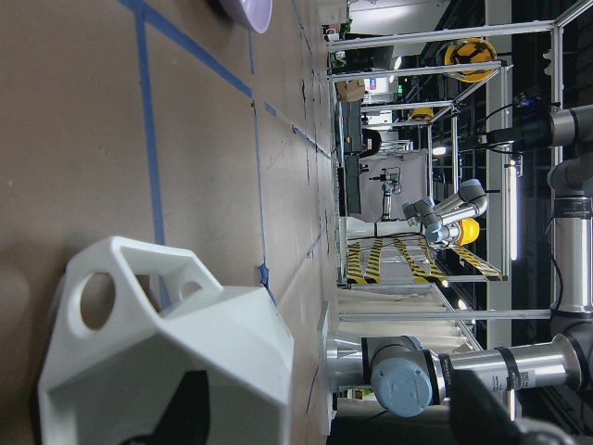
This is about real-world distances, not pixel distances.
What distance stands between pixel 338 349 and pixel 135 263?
3.035 feet

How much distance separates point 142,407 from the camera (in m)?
0.143

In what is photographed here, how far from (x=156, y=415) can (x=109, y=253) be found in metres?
0.057

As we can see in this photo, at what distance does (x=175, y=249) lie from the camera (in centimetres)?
19.6

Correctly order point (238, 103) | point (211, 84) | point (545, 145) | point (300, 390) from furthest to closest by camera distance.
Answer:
point (545, 145), point (300, 390), point (238, 103), point (211, 84)

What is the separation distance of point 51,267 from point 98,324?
0.106 feet

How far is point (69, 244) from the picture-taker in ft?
0.493

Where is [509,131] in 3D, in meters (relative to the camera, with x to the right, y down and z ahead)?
(0.427, -0.186, 0.876)

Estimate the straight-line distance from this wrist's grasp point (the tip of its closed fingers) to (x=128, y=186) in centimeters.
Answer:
12.0

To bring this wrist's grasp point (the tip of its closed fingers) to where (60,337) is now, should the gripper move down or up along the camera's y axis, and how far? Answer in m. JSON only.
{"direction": "up", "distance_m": 0.021}

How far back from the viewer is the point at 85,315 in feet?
0.509

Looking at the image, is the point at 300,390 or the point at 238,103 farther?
the point at 300,390

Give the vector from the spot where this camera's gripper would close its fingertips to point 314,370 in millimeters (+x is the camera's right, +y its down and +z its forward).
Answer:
(18, 253, 739)

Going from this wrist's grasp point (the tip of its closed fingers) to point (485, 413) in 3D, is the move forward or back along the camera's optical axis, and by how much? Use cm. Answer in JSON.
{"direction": "back", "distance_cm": 3.9}

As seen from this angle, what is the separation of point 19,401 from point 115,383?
0.085 feet

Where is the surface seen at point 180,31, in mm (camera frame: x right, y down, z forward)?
(-72, -114, 258)

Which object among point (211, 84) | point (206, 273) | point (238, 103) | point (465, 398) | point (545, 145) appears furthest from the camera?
point (545, 145)

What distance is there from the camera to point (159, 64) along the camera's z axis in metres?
0.228

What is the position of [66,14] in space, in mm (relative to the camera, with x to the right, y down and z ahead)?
(-84, -75, 153)

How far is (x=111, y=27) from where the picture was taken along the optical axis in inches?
7.20

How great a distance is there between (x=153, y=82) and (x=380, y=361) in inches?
34.28

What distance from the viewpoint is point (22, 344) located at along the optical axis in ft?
0.416

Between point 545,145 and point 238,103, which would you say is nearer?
point 238,103

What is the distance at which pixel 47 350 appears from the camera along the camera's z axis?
0.137 metres

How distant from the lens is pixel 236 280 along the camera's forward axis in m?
0.354

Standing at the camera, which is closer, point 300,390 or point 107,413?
point 107,413

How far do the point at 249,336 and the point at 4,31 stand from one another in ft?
0.426
